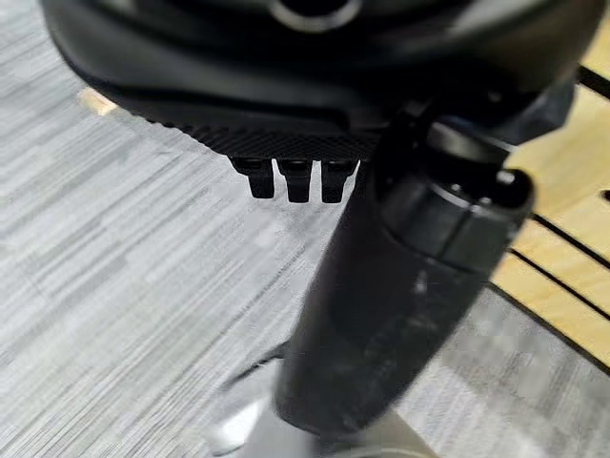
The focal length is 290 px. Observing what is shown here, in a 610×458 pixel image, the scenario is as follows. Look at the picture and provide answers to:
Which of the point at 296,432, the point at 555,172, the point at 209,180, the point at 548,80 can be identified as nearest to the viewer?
the point at 548,80

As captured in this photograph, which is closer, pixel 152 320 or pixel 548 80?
pixel 548 80

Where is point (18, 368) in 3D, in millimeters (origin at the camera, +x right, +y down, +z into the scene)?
(-557, 237, 522)

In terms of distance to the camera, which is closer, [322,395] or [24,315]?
[322,395]

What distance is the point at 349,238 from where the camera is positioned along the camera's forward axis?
0.063 metres

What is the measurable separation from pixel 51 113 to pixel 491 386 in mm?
1228

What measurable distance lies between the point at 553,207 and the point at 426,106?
44.1 centimetres

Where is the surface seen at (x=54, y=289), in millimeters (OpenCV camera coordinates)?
(-538, 100, 583)

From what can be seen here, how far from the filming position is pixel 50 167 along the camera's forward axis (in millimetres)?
683

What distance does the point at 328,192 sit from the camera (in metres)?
0.153

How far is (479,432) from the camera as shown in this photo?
1.863ft

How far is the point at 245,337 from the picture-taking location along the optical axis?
58.9 cm

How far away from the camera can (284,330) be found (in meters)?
0.603

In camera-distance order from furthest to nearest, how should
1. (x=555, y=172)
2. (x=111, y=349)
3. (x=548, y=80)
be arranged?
(x=111, y=349)
(x=555, y=172)
(x=548, y=80)

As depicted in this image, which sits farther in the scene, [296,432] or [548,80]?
[296,432]

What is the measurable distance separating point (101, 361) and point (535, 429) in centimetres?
86.1

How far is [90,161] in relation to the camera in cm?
69.9

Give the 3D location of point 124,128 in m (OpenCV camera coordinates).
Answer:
(-0.502, -0.287, 0.741)

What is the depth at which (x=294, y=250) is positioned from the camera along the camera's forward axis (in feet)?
2.199

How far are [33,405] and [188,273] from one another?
1.114ft

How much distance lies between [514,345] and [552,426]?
0.541ft

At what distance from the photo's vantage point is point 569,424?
0.595m

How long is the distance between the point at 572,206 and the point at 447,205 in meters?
0.436
